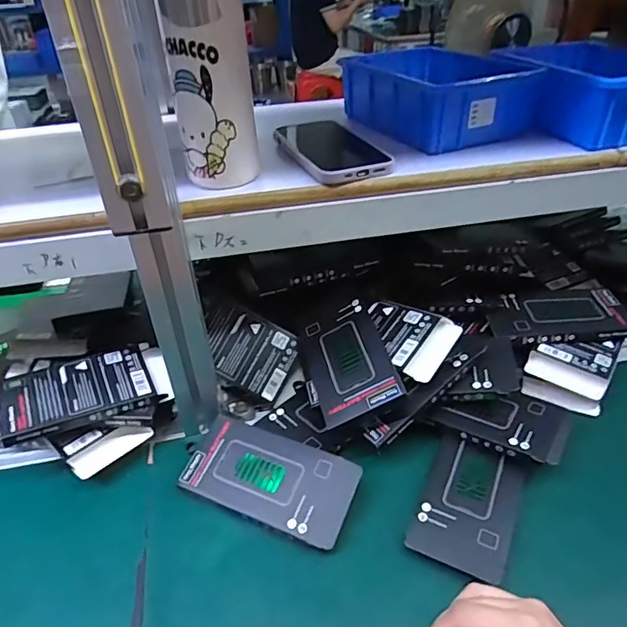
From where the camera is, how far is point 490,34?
139.0cm

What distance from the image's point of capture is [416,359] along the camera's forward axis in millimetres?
478

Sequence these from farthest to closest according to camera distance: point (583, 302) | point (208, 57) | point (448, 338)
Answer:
point (583, 302) > point (448, 338) > point (208, 57)

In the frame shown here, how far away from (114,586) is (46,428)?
14.8cm

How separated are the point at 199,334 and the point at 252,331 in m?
0.094

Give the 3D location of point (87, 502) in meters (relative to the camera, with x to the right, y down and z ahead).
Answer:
(-0.202, 0.169, 0.450)

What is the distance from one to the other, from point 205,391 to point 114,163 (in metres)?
0.243

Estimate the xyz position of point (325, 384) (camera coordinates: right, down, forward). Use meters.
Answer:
(0.011, 0.068, 0.478)

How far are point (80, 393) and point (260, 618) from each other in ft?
0.840

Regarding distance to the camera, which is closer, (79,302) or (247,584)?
(247,584)

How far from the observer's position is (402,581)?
0.387m

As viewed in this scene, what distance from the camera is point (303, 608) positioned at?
0.379 metres

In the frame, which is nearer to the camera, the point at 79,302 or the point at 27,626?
the point at 27,626

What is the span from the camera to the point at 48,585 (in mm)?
397

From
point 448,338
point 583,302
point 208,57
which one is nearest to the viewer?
point 208,57

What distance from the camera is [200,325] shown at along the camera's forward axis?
445mm

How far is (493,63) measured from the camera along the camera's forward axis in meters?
0.566

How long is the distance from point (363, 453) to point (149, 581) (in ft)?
0.672

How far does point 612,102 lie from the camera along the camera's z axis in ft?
1.469

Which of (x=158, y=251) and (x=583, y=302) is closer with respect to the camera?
(x=158, y=251)

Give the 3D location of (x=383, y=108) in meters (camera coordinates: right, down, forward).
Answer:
(0.074, -0.218, 0.533)

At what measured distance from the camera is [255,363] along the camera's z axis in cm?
53.4

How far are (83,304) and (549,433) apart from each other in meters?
0.512
